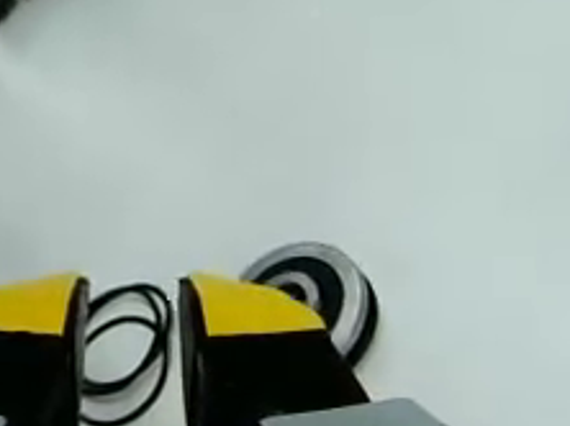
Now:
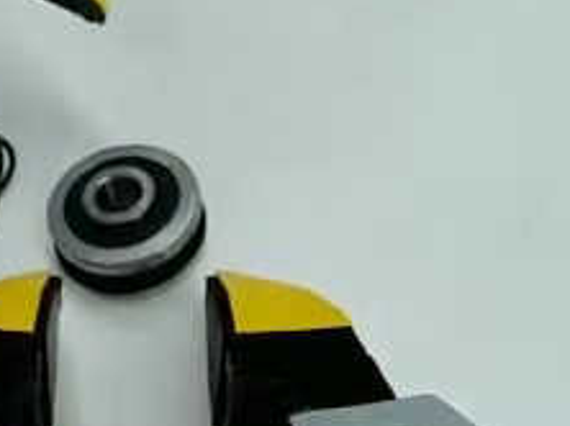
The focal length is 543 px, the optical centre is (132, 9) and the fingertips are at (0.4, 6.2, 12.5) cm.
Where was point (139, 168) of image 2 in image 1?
[299, 270]
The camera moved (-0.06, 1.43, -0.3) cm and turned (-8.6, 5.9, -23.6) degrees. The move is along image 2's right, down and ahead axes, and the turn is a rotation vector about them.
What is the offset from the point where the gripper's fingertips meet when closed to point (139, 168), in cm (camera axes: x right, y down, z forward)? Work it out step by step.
Match in image 1: (299, 270)
Lens distortion: too large to triangulate
Depth ≈ 14.7 cm
Right of the camera = (x - centre x) × depth / focal length = (139 - 132) × 14.7 / 543 = 0.2 cm
Down from the camera = (y - centre y) × depth / focal length = (168 - 9) × 14.7 / 543 = 4.3 cm
From the fingertips = (right, down, depth) - fingertips = (0.2, 4.3, 14.7) - (0.4, 6.2, 12.5) = (-0.2, -1.9, 2.2) cm
Would the fingertips close on that exact spot? no
